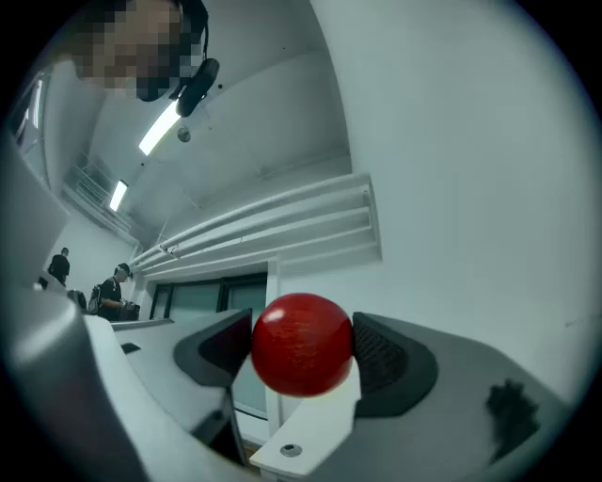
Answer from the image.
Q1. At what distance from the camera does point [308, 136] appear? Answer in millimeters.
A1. The depth is 1645 mm.

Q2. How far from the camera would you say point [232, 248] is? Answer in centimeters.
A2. Close to 163.2 cm.

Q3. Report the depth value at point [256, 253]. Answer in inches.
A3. Estimated at 61.2 in.

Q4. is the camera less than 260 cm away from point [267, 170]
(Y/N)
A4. Y

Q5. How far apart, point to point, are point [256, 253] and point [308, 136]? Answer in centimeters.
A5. About 165.7 cm.

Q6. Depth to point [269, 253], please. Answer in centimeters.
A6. It's 145.8 cm away.

